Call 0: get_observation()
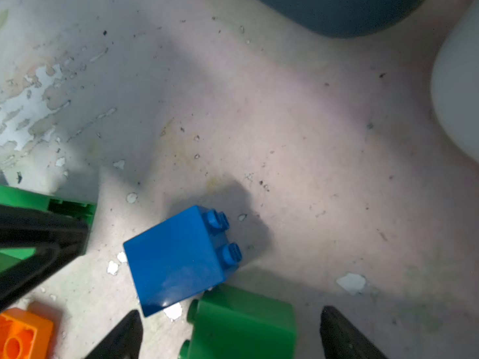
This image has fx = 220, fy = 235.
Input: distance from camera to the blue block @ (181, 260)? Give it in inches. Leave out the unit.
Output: 3.5
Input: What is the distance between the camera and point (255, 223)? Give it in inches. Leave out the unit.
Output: 4.7
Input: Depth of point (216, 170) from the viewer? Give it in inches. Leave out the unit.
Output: 5.1
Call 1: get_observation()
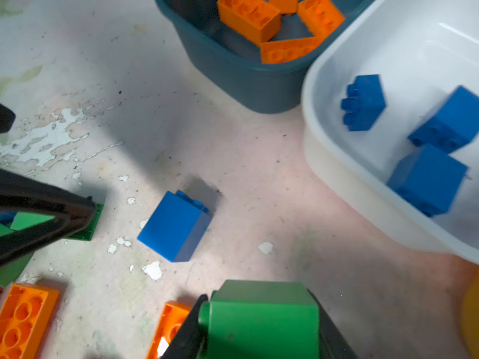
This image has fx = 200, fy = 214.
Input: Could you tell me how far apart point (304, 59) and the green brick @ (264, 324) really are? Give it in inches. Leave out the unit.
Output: 5.8
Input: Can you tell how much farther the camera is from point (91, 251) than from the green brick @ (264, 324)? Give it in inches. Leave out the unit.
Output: 4.6
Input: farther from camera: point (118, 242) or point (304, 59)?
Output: point (118, 242)
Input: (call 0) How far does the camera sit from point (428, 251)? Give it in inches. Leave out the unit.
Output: 4.1
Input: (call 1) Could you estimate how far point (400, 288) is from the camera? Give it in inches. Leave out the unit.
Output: 5.7
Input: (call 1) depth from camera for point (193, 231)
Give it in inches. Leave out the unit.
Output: 5.9
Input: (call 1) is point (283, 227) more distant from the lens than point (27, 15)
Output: no
